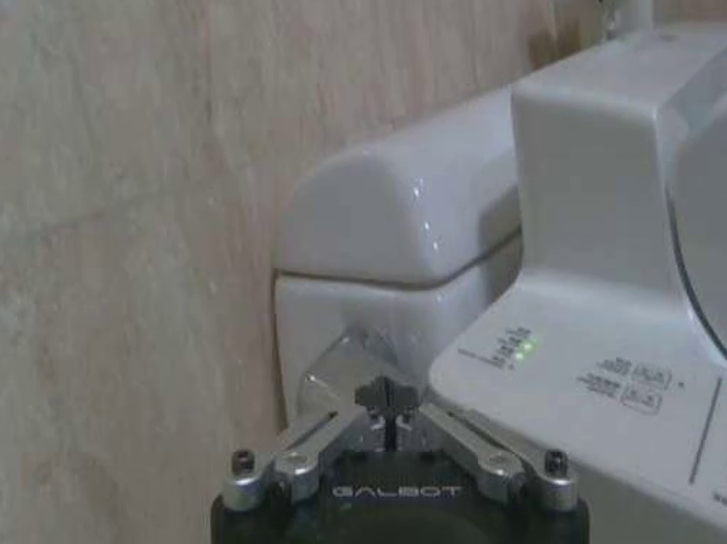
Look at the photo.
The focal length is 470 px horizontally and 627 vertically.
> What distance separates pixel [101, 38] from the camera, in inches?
13 in
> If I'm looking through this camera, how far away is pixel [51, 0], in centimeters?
30 cm
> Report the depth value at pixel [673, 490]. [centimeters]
14 cm
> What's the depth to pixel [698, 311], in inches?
8 in
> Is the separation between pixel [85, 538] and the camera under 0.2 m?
No
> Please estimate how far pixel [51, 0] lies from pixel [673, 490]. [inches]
15 in
